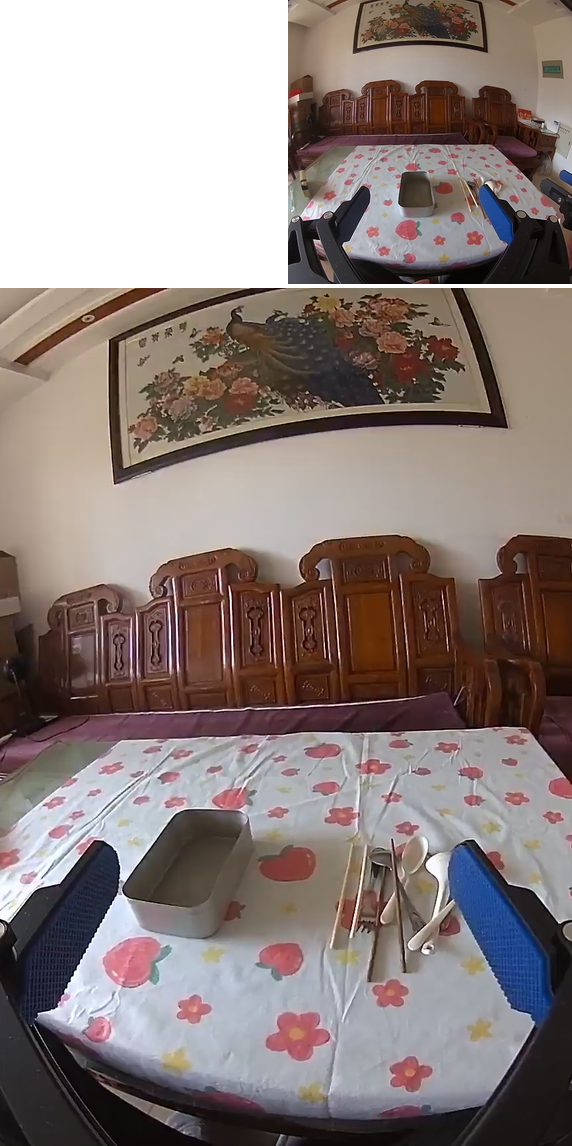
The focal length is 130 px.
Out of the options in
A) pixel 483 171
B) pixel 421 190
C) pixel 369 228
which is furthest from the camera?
pixel 483 171

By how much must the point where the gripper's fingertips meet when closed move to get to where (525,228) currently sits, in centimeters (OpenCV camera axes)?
(6.0, 0.6, -7.9)

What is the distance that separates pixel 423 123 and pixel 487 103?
2.874 ft

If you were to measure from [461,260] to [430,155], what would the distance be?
64.2 cm

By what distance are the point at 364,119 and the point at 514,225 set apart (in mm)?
1771

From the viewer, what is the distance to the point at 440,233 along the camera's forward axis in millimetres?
346

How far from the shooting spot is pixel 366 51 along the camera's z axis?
1344 millimetres

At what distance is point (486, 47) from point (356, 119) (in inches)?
78.39

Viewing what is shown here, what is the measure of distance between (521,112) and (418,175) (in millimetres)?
1837

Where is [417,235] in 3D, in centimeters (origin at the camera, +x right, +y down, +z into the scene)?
(-3.4, 28.2, 33.8)

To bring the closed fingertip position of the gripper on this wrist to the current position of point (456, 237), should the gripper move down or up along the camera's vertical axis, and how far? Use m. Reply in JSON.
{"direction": "down", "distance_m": 0.247}

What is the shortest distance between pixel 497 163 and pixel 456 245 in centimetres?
58.8

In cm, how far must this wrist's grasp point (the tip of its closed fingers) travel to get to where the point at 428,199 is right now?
40.2

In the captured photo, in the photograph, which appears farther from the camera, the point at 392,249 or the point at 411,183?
the point at 411,183

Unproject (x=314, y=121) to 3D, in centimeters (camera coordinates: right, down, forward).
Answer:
(-162.1, -31.6, 135.3)

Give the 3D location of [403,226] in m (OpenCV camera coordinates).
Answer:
(-0.082, 0.270, 0.367)

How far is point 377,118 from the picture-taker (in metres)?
1.56

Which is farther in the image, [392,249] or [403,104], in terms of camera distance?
[403,104]

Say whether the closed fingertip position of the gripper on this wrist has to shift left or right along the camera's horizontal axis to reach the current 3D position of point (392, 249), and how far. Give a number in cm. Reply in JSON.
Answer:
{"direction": "left", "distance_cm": 9.8}

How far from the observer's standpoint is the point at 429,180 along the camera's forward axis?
1.848ft

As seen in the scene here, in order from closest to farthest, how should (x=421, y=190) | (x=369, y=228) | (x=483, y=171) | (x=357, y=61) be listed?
(x=369, y=228)
(x=421, y=190)
(x=483, y=171)
(x=357, y=61)

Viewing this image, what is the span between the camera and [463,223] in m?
0.38

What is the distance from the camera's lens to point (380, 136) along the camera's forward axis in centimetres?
149.7

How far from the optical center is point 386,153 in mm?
851

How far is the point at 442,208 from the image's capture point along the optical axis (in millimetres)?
445

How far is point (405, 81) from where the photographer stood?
1.53m

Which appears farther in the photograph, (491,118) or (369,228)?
(491,118)
